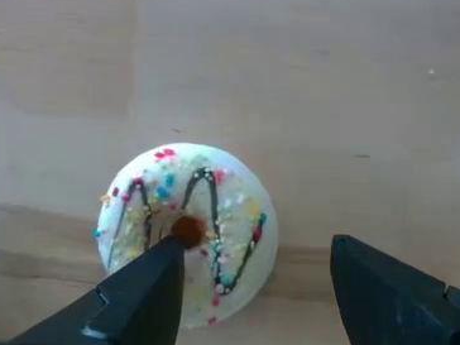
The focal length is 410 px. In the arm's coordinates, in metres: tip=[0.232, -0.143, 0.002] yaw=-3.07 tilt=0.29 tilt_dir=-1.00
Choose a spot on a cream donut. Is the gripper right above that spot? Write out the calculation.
Cream donut: at (187, 230)
Spot straight below the gripper: (267, 251)
Gap right in the image ≈ -0.022 m
Gap up in the image ≈ 0.006 m
Image right, in the arm's axes = (cos(yaw), sin(yaw)) = (cos(-3.07), sin(-3.07)) = (-0.997, -0.072)
Image up, in the arm's axes = (-sin(yaw), cos(yaw)) = (0.072, -0.997)
Move = gap right * image right + gap up * image up = -0.022 * (-0.997, -0.072) + 0.006 * (0.072, -0.997) = (0.022, -0.004) m
Goal = tip + move = (0.232, -0.143) + (0.022, -0.004) = (0.254, -0.147) m
Distance to move = sqrt(0.022^2 + (-0.004)^2) = 0.022 m
Lined up (within 0.02 m)? 0.022 >= 0.02, so no
